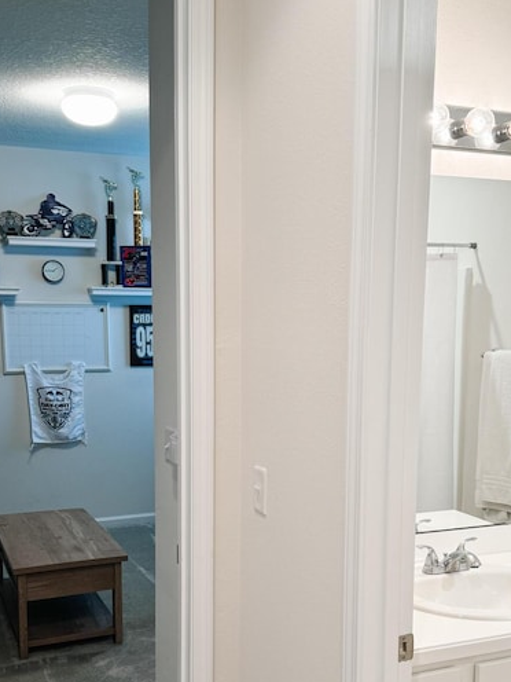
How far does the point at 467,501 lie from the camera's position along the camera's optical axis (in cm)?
247

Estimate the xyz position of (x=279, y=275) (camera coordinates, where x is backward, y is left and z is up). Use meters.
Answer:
(-1.90, -0.05, 0.14)

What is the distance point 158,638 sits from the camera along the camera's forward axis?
2.81 m

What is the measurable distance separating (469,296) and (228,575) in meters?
1.07

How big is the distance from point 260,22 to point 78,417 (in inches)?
169

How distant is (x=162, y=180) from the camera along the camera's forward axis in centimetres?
269

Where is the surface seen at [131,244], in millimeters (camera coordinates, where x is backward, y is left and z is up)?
(-6007, 877, 674)

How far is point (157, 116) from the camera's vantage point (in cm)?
275

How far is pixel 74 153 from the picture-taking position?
5881mm

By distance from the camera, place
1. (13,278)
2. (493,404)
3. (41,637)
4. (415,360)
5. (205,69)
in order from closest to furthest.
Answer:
(415,360) < (205,69) < (493,404) < (41,637) < (13,278)

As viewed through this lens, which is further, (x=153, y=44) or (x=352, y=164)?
(x=153, y=44)

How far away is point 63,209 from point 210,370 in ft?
13.2

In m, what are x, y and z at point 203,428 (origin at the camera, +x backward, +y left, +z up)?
(-2.09, 0.13, -0.22)

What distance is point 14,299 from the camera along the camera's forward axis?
569 centimetres

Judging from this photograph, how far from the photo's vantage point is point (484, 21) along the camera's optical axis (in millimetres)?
2438

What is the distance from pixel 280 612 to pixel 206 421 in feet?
1.66

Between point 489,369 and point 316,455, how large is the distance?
0.99 meters

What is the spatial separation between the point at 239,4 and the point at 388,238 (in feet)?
2.98

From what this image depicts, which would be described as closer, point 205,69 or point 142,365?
point 205,69

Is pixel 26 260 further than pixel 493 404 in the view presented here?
Yes

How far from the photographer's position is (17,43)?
3477 millimetres

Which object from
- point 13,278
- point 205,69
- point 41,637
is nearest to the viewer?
point 205,69

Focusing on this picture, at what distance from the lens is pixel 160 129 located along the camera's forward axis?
2.73m
